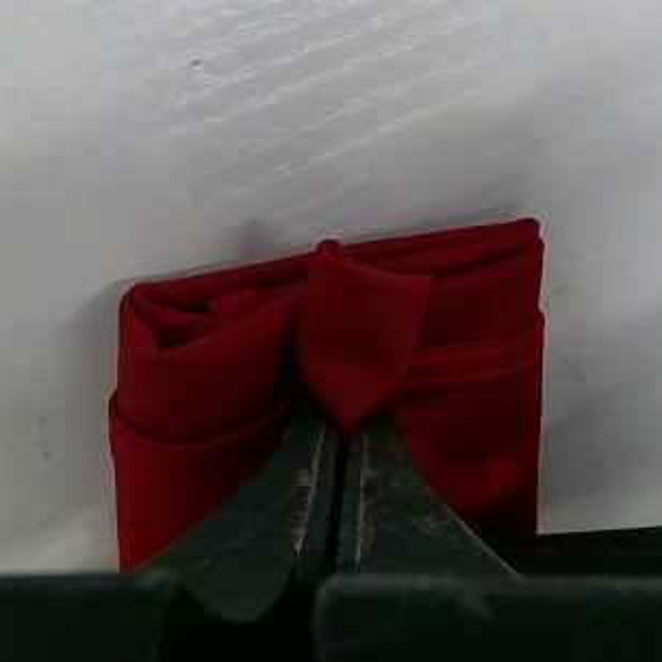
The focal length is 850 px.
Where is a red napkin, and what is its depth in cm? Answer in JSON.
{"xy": [413, 324], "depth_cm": 13.4}
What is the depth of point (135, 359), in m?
0.128
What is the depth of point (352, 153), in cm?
14.1
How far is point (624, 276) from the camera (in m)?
0.179
